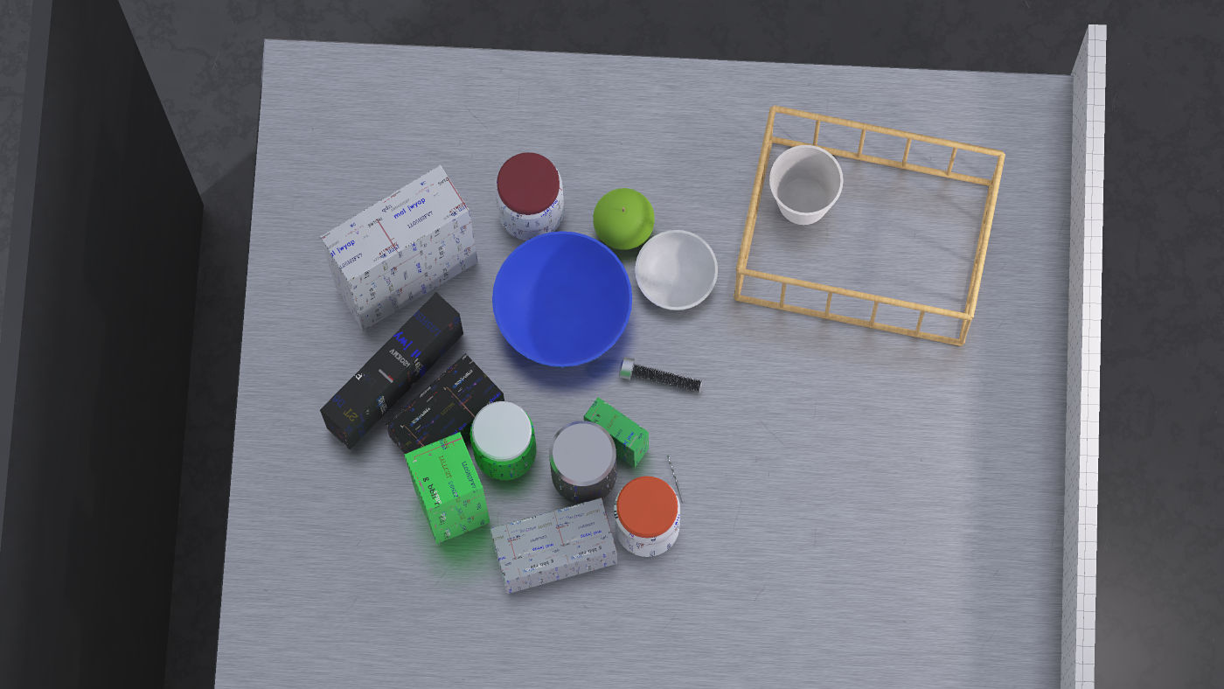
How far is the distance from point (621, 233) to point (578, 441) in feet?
0.86

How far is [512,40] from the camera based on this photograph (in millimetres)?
5021

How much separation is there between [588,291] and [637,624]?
1.277 feet

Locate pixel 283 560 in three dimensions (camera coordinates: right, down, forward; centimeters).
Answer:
(-37.0, 24.4, 408.4)

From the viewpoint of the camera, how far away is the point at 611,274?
412.8 cm

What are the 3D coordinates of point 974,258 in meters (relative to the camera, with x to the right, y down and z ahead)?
(0.416, -0.099, 4.163)

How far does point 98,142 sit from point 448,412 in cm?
49.8

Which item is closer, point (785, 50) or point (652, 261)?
point (652, 261)

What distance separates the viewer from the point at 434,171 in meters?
3.97

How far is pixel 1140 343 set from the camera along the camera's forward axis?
4906 mm

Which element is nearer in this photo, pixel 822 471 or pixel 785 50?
pixel 822 471

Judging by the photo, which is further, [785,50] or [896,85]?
[785,50]

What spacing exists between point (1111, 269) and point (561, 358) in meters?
1.11

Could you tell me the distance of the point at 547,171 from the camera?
407.4 centimetres

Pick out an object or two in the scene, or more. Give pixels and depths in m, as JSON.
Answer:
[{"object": "jar", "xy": [647, 516], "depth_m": 3.978}, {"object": "box", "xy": [400, 247], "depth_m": 3.951}]

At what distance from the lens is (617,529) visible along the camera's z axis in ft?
13.22

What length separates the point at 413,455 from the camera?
3.92 m

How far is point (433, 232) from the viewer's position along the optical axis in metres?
3.96
